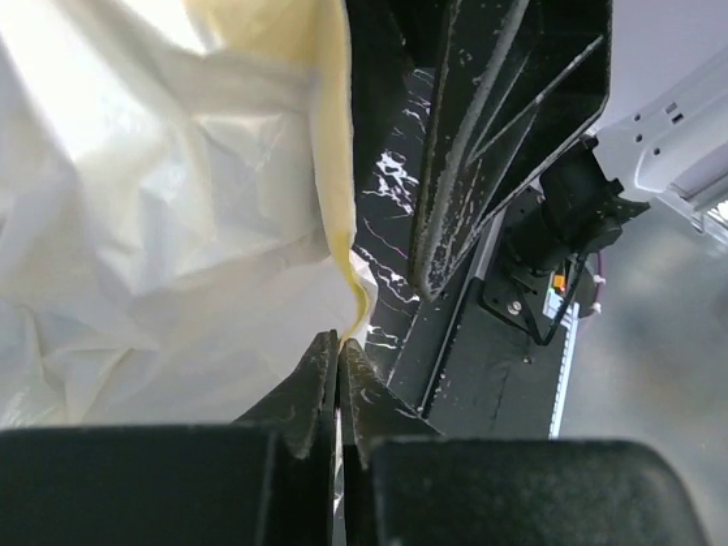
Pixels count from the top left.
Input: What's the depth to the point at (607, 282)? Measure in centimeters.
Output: Roughly 61.4 cm
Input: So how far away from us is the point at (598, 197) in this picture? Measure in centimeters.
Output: Roughly 44.9 cm
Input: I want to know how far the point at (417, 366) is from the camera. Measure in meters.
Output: Roughly 0.457 m
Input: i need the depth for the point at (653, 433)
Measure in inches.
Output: Roughly 20.7 in
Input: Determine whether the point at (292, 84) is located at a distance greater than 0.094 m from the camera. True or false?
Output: True
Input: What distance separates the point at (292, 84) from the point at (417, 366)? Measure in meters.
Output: Roughly 0.348 m
